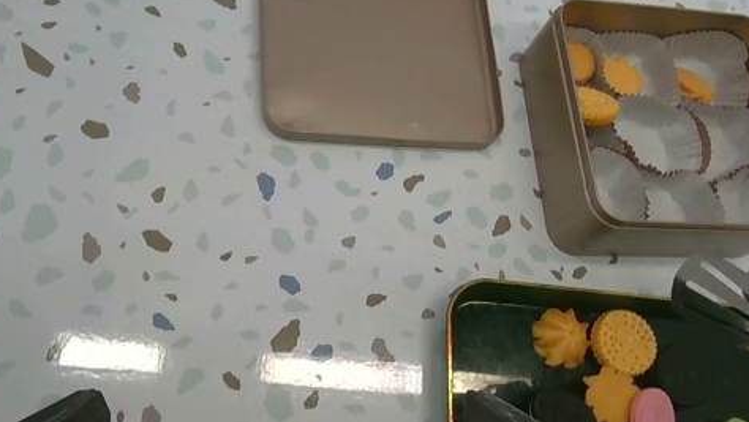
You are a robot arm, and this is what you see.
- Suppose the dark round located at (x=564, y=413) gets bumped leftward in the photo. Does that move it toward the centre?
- Yes
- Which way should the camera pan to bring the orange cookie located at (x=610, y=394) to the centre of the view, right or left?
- Right
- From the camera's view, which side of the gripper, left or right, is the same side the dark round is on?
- Right
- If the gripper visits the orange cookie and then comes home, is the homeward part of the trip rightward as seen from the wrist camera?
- No
